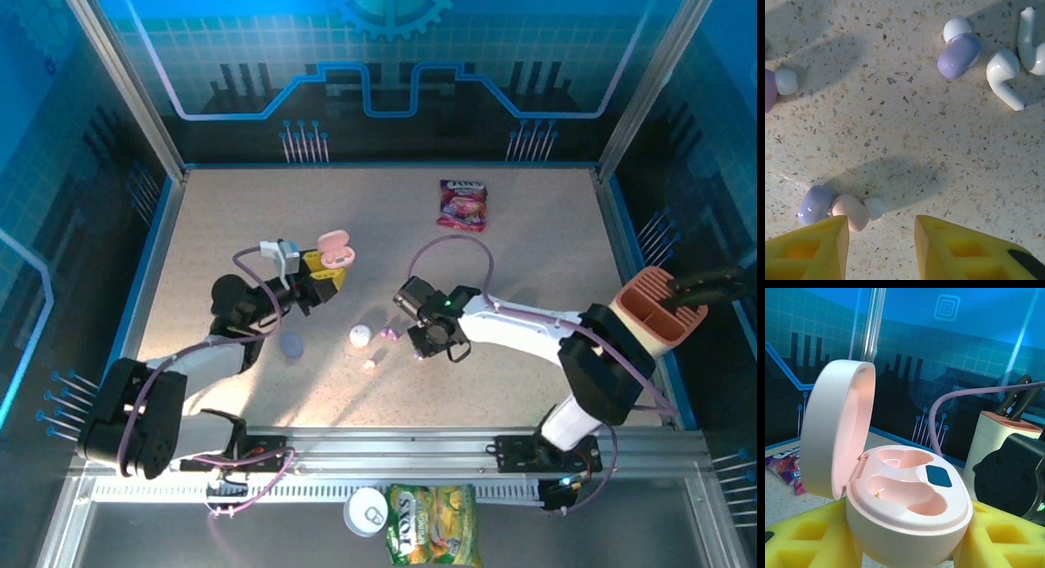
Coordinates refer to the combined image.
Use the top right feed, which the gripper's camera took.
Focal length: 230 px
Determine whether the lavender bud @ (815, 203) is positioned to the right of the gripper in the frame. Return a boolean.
false

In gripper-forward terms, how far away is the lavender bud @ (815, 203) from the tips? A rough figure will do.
around 2cm

